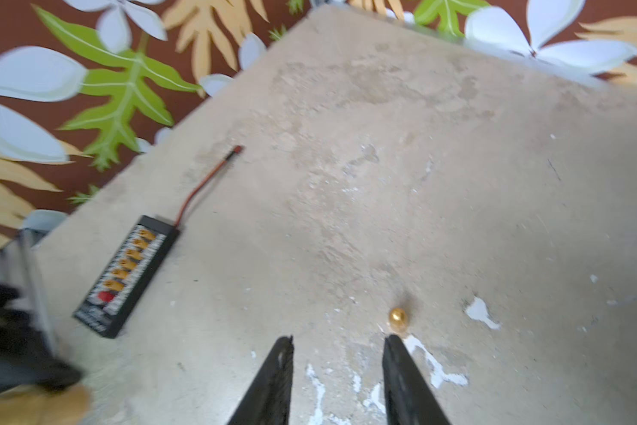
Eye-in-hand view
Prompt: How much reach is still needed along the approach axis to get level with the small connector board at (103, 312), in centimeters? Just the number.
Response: 19.6

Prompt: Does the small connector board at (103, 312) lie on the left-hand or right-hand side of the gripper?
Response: left

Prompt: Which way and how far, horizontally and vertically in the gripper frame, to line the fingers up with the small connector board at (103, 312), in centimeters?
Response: left by 29.6 and down by 20.8

